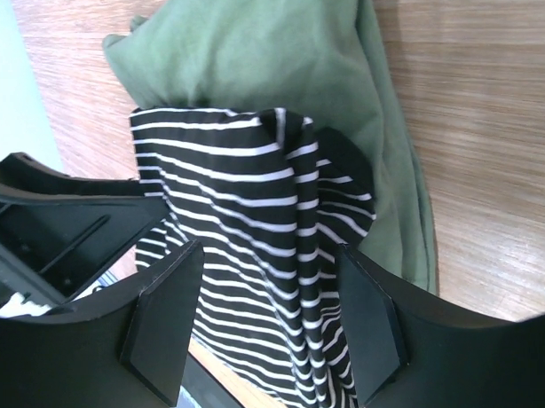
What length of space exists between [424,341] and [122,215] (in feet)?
0.643

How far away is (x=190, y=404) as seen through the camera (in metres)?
0.586

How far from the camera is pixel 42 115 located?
25.07 inches

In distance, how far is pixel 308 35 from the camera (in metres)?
0.138

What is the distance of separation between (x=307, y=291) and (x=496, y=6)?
0.128 meters

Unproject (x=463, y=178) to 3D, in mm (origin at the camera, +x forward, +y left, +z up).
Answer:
(154, -86, 11)

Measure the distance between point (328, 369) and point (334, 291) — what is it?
0.126ft

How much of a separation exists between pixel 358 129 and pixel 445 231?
6.9 centimetres

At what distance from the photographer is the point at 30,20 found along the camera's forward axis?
49.1 cm

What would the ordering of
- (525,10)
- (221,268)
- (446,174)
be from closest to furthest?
(525,10), (446,174), (221,268)

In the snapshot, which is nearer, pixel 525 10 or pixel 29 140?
pixel 525 10

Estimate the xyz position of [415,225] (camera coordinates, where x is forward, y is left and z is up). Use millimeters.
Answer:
(169, -70, -11)

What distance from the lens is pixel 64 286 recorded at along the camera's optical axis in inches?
8.06

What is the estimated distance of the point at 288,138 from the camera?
13.1 centimetres

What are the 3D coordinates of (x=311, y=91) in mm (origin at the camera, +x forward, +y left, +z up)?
(147, -17, 48)

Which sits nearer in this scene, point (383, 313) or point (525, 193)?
point (383, 313)

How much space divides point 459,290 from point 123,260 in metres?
0.536

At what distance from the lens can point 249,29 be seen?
0.152m

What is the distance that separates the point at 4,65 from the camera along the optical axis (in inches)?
22.76

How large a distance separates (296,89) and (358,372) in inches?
4.38

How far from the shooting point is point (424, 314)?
0.229 ft

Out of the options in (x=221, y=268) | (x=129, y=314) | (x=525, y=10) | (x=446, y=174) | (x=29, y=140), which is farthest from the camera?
(x=29, y=140)

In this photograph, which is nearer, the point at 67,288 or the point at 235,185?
the point at 235,185
